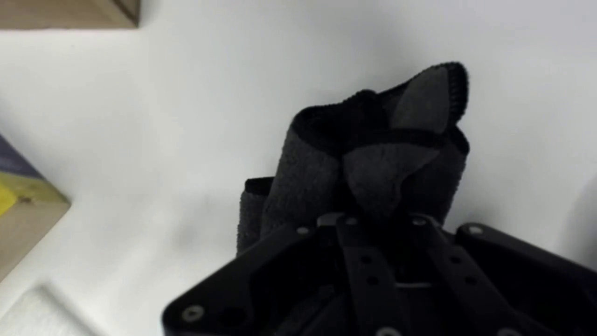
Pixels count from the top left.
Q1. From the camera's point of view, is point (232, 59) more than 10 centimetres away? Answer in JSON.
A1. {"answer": true}

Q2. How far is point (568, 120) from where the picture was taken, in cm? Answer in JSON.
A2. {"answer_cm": 21}

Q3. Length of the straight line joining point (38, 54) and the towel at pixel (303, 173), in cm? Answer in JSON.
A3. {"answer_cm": 21}

